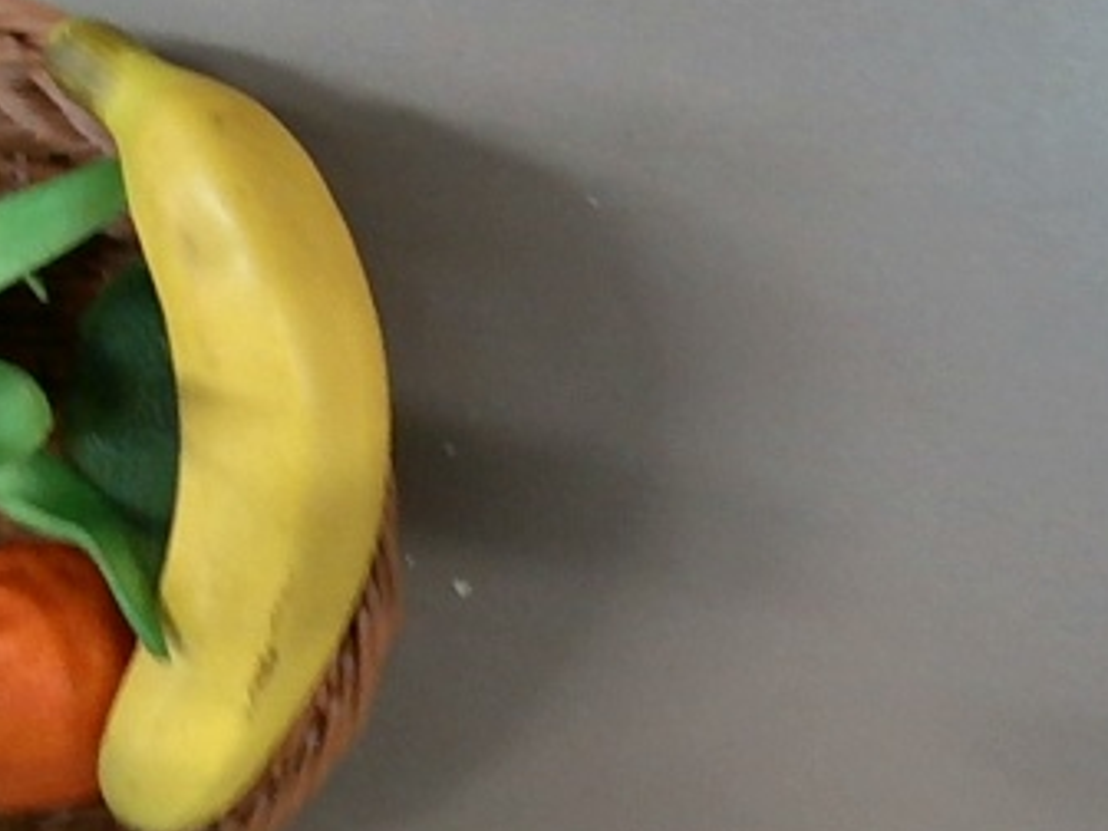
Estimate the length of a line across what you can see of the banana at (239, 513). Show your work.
Real size ≈ 15.9 cm
Edges: (207, 77), (259, 777)
Size in pixels = √((259 − 207)² + (777 − 77)²) = 702 px
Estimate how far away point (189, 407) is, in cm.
25.4
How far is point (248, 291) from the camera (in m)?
0.244
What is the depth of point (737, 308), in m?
0.330
